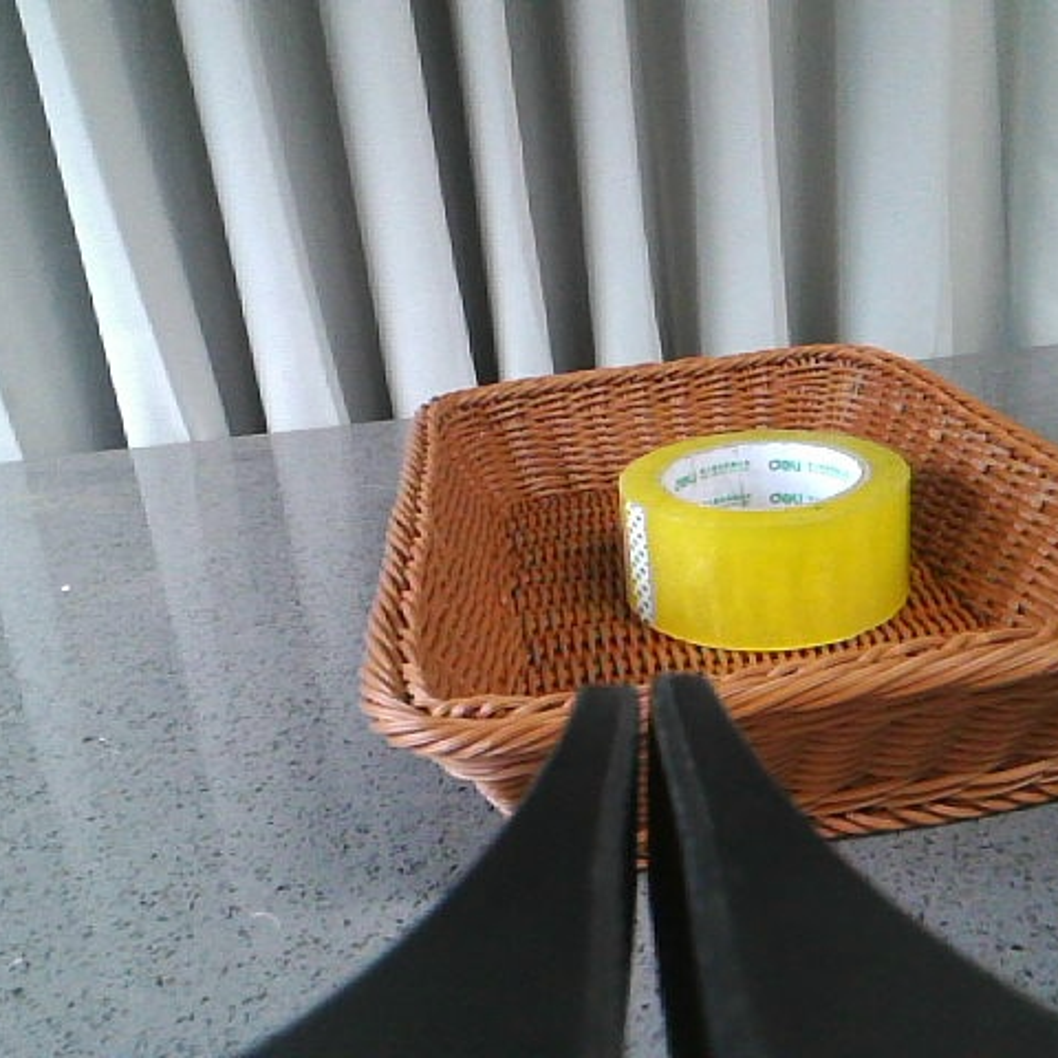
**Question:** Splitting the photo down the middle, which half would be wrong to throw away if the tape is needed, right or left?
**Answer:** right

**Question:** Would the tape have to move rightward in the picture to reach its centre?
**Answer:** no

